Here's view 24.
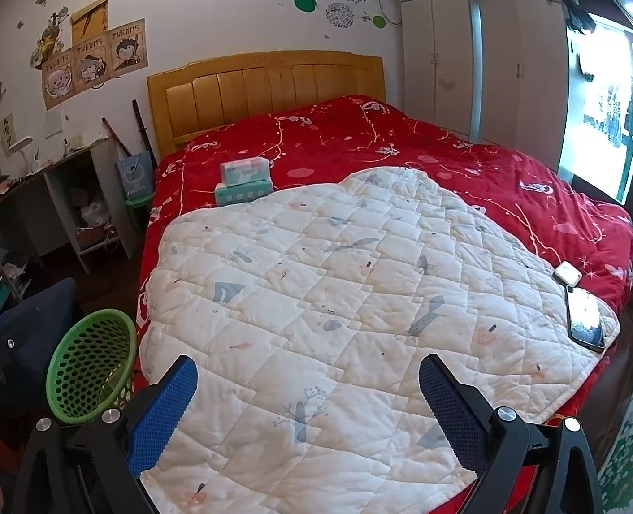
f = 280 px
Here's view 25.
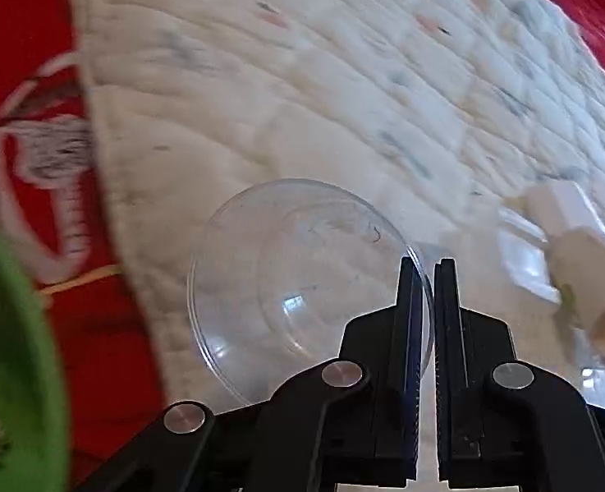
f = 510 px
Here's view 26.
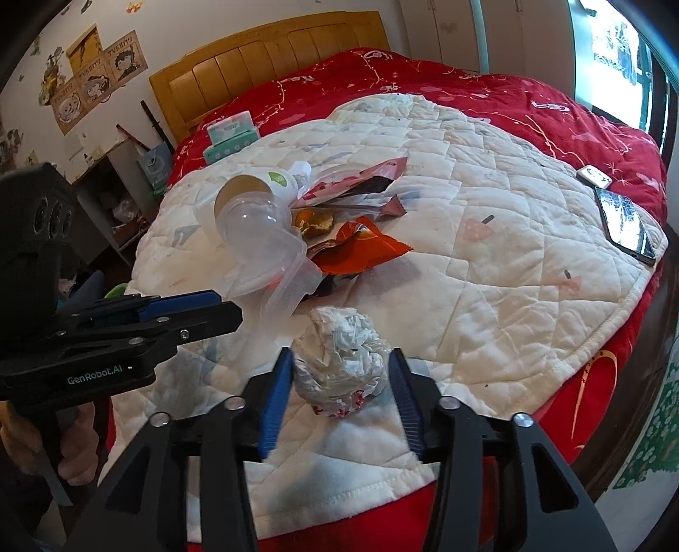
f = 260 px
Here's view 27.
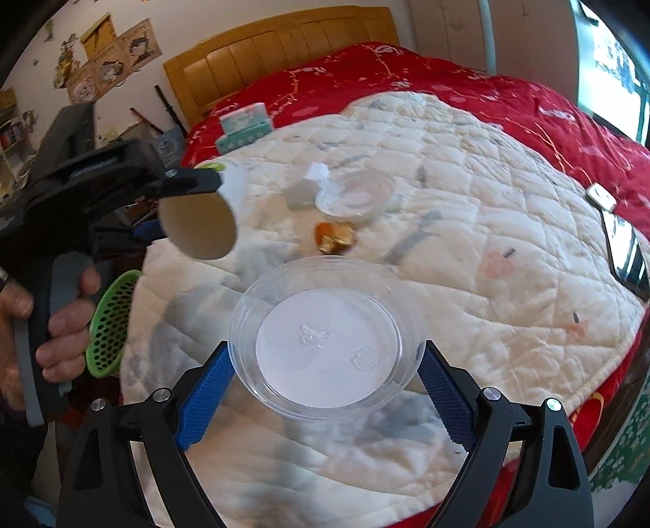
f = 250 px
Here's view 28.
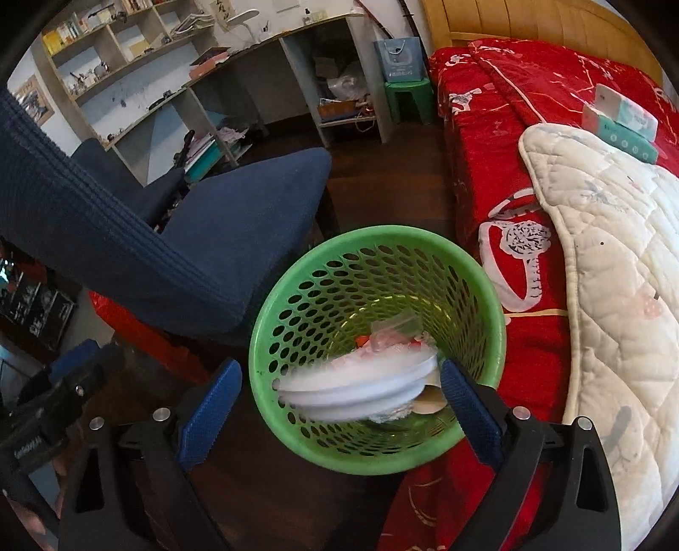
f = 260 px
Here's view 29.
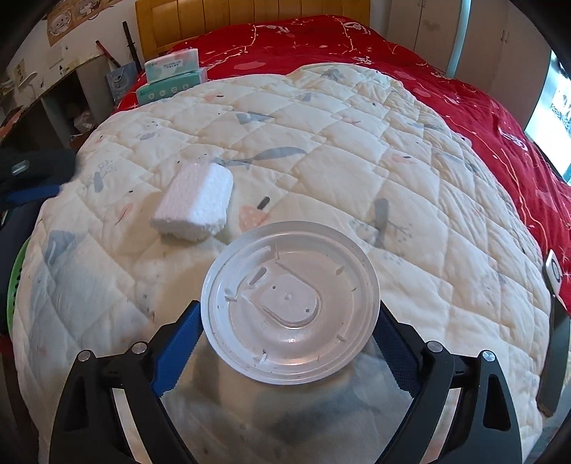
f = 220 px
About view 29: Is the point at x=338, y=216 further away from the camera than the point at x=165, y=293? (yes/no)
Yes

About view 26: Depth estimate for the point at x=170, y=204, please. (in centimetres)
43.7 centimeters

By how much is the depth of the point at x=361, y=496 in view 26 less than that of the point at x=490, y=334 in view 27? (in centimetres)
4.9 centimeters

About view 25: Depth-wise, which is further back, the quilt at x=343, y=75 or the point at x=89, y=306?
The quilt at x=343, y=75

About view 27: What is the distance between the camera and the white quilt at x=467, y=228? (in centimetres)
19.8 centimeters

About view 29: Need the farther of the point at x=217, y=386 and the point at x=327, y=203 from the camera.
The point at x=327, y=203

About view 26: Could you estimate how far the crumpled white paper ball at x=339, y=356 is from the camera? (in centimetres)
11.0 centimeters

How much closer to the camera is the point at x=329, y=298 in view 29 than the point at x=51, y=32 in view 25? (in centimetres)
23.4 centimeters

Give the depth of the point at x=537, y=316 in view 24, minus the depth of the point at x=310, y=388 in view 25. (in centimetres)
22.3 centimeters

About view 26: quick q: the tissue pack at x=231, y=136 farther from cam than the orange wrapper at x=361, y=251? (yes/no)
Yes

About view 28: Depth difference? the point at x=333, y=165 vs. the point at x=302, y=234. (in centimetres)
83.6 centimeters

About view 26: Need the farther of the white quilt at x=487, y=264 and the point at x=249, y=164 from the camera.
The point at x=249, y=164

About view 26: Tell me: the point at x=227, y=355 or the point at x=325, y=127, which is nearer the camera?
The point at x=227, y=355

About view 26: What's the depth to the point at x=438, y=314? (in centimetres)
16.2 centimeters

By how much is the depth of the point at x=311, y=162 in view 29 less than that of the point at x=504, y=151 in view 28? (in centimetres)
11.8 centimeters

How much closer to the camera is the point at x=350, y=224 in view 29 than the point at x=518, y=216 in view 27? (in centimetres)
4.5 centimeters

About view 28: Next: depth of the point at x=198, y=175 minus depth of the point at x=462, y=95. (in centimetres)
90.3 centimeters

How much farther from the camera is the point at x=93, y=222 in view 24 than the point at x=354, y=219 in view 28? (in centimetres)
28.4 centimeters

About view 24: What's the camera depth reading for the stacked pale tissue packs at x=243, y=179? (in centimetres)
68.0 centimeters

